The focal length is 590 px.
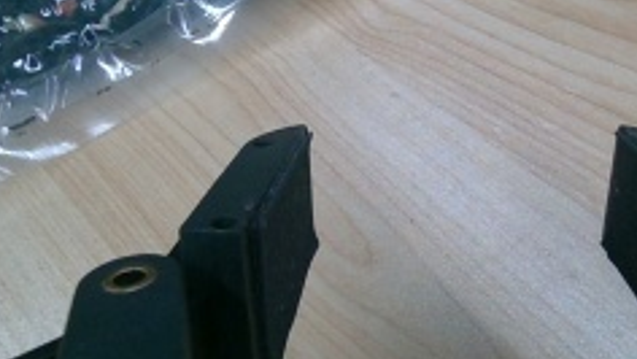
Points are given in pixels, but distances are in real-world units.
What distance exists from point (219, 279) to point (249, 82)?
4.54 inches

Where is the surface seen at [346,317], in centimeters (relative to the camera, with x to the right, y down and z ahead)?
(0.7, 3.2, 14.0)

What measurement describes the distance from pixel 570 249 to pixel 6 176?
15.3 cm

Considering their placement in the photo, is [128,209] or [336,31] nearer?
[128,209]

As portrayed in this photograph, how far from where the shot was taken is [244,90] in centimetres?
18.1

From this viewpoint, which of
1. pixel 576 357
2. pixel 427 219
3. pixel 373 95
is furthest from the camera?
pixel 373 95

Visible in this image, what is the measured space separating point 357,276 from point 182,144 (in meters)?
0.065

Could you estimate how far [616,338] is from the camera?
12.7 centimetres

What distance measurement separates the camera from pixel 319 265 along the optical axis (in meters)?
0.148

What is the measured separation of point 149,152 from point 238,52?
4.2cm

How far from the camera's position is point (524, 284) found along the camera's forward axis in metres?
0.137

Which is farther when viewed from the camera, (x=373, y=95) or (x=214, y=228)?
(x=373, y=95)

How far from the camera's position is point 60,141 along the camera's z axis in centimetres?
18.1

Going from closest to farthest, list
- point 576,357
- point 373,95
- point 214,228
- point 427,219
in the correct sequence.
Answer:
point 214,228 < point 576,357 < point 427,219 < point 373,95

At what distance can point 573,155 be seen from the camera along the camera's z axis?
0.152m

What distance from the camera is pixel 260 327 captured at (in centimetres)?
7.7

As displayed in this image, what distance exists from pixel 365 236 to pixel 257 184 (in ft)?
0.232

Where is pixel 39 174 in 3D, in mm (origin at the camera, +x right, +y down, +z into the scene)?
(-76, -2, 176)

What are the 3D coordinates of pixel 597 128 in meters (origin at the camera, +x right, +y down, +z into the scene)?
(0.079, -0.014, 0.155)

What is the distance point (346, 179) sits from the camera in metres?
0.159

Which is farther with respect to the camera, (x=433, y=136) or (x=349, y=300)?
(x=433, y=136)

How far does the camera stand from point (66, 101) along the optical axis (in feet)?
0.606
